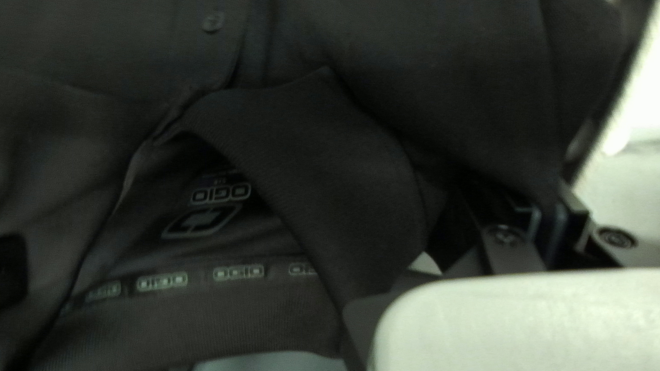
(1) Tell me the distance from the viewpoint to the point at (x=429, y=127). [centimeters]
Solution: 13.8 cm
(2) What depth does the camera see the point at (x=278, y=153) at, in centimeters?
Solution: 14.2 cm
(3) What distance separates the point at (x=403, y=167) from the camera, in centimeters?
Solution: 14.8 cm
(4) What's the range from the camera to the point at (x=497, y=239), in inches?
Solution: 4.3 in
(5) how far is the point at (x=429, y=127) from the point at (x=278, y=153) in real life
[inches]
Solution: 1.9 in
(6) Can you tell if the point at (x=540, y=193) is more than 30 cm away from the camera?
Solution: no
